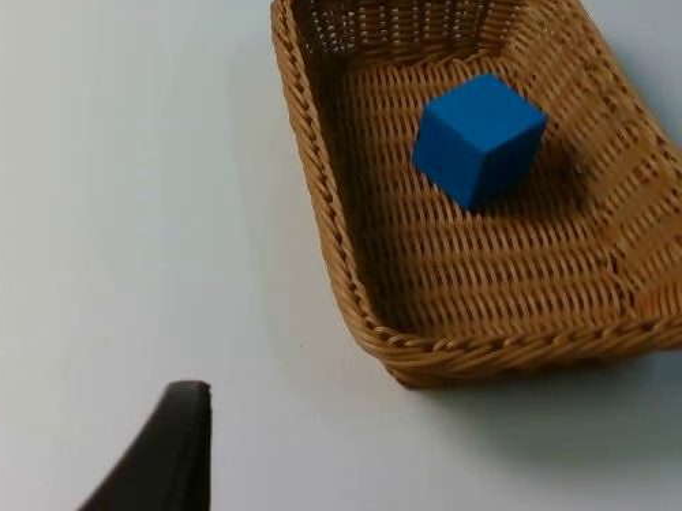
**Question:** Hey, how wide's the blue cube (centimetres)? Tell me briefly.
**Answer:** For the blue cube, the width is 7.4 cm.

**Question:** How far do you reckon the blue cube located at x=480, y=132 is from the basket located at x=559, y=275 (centimetres)? Answer in a sentence.
**Answer:** Between the blue cube located at x=480, y=132 and the basket located at x=559, y=275, the distance is 9.2 cm.

